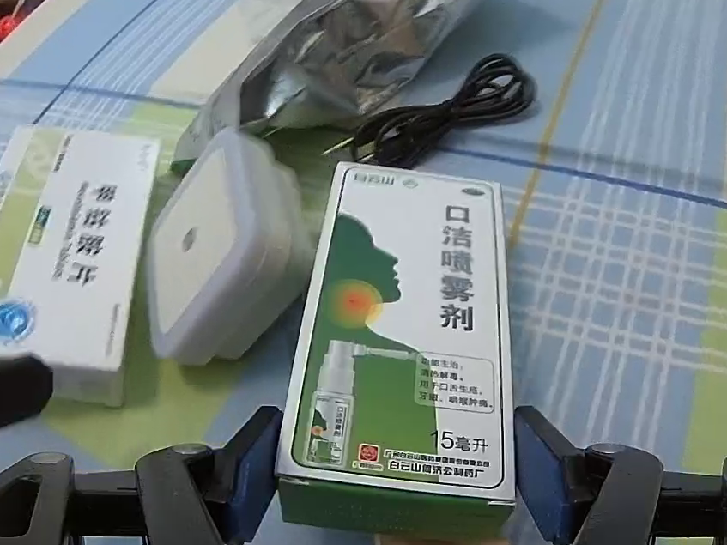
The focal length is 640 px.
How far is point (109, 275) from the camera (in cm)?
21.7
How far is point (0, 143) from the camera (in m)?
0.331
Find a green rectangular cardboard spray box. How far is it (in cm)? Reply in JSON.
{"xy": [403, 334], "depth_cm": 14.5}
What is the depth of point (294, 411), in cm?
13.1
